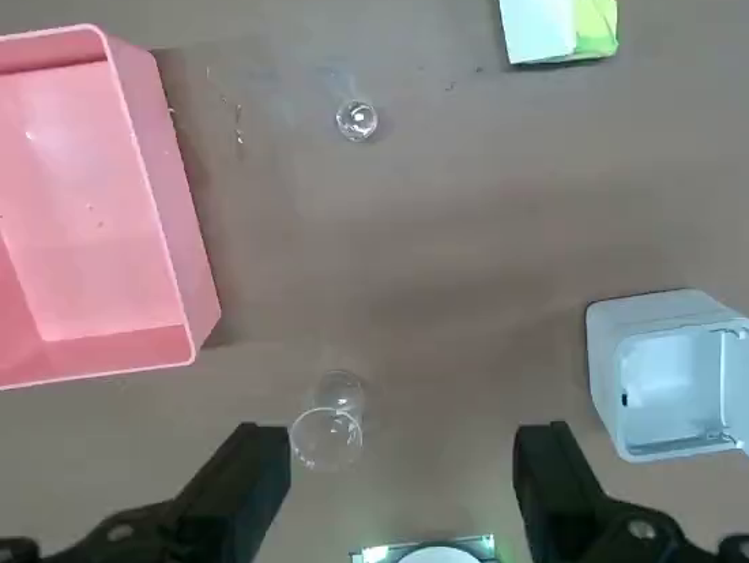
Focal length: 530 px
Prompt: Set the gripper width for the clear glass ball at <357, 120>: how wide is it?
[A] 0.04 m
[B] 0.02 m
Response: A

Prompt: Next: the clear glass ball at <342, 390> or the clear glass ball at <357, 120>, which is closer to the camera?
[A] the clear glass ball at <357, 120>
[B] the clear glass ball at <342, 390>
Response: A

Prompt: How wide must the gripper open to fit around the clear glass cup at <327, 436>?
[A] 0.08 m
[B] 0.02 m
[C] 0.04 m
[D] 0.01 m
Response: A

